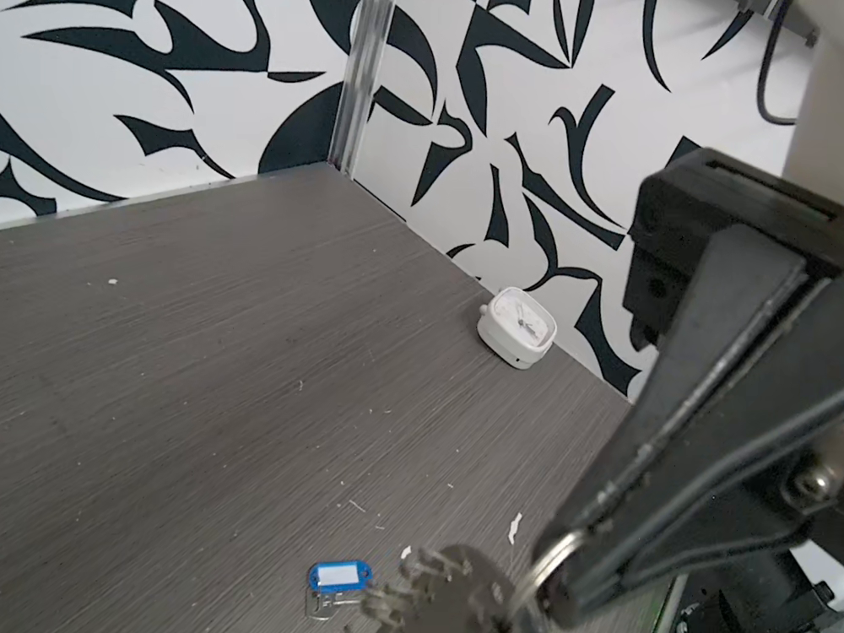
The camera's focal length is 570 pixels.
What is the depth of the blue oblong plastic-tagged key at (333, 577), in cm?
43.2
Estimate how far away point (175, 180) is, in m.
0.731
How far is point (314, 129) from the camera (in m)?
0.886
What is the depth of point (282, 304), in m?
0.639
